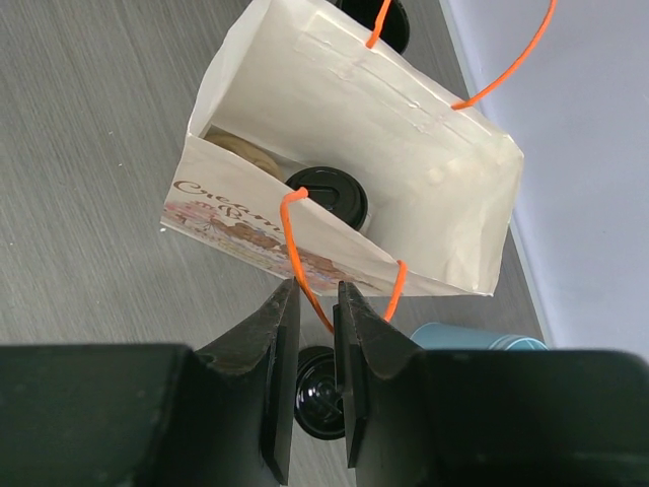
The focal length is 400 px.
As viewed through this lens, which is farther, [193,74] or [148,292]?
[193,74]

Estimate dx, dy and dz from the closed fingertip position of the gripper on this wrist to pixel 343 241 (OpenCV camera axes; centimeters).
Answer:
(1.3, -1.9, 8.9)

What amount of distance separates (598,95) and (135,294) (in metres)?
0.626

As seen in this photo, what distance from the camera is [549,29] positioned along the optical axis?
0.549 metres

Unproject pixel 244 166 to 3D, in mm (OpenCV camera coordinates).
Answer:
(-41, -38, 200)

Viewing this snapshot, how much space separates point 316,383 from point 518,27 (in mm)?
577

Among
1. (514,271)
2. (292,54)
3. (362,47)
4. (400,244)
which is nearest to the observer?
(362,47)

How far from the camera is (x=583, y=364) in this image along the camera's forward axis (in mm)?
34

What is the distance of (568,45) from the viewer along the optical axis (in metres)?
0.534

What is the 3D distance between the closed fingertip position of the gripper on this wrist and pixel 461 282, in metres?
0.172

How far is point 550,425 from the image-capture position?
0.031 metres

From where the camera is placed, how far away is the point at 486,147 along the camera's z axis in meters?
0.301

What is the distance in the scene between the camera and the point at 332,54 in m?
0.265

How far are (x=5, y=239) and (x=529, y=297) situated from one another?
2.359 feet

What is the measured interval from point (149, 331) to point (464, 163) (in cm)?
35.3

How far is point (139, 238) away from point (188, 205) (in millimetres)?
135

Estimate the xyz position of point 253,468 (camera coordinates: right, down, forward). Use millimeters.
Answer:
(-13, 40, 71)

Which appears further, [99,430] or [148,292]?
[148,292]

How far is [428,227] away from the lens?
0.351 meters

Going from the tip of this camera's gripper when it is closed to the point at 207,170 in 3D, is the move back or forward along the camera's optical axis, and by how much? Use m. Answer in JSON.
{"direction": "forward", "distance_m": 0.077}

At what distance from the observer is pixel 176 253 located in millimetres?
437

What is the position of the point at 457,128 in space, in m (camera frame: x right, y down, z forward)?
(0.098, -0.085, 0.293)

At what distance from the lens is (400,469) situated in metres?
0.049

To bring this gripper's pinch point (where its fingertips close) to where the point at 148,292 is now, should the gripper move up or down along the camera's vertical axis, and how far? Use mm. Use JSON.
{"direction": "down", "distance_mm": 35}

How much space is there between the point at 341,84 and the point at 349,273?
14.2cm

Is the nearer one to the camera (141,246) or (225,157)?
(225,157)

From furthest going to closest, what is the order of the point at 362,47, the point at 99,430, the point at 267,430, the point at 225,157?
the point at 362,47 → the point at 225,157 → the point at 267,430 → the point at 99,430
